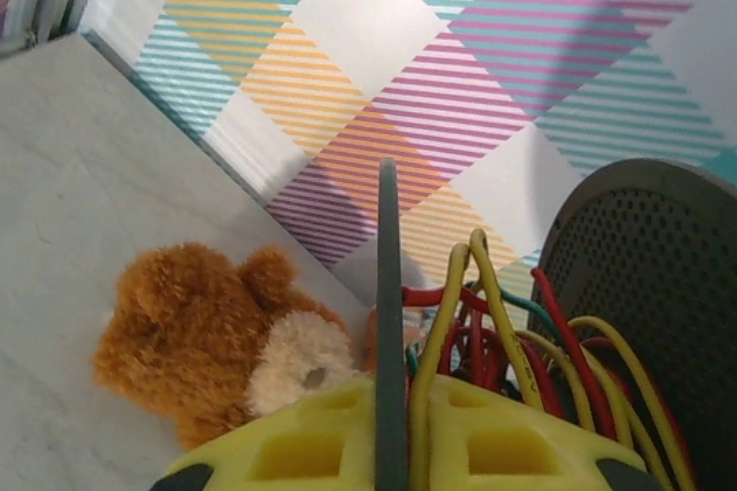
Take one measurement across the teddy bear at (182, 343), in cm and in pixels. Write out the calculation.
Actual size: about 13.9 cm
Edge pixels: (96, 382), (301, 292)
Size in pixels = sqrt((301 - 96)^2 + (382 - 292)^2) = 224 px
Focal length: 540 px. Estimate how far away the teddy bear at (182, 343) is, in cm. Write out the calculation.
Distance = focal length * actual size / size in pixels = 540 * 13.9 / 224 = 33.5 cm
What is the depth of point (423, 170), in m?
0.429
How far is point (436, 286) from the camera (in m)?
0.493
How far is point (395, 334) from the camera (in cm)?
7.4
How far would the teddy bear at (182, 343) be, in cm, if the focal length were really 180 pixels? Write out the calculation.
Distance = focal length * actual size / size in pixels = 180 * 13.9 / 224 = 11.2 cm
